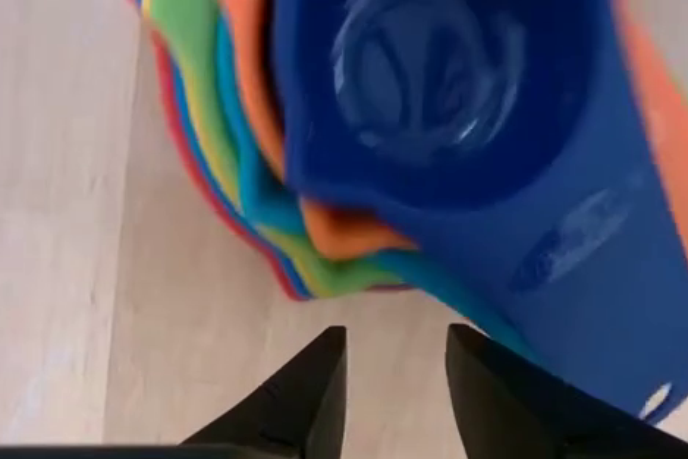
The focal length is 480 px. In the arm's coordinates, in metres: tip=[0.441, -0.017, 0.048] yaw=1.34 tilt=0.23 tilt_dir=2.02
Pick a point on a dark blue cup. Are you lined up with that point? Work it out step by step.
Dark blue cup: at (492, 162)
Going straight down, the gripper lands at: (361, 297)
Gap right in the picture: about 0.009 m
Gap up in the picture: about 0.042 m
Picture right, in the arm's axes = (cos(yaw), sin(yaw)) = (cos(1.34), sin(1.34)) = (0.229, 0.973)
Picture up, in the arm's axes = (-sin(yaw), cos(yaw)) = (-0.973, 0.229)
Move = gap right * picture right + gap up * picture up = 0.009 * (0.229, 0.973) + 0.042 * (-0.973, 0.229) = (-0.039, 0.018) m
Goal = tip + move = (0.441, -0.017) + (-0.039, 0.018) = (0.402, 0.001) m
Distance to move = sqrt((-0.039)^2 + 0.018^2) = 0.043 m
Lined up (within 0.02 m)? 0.043 >= 0.02, so no
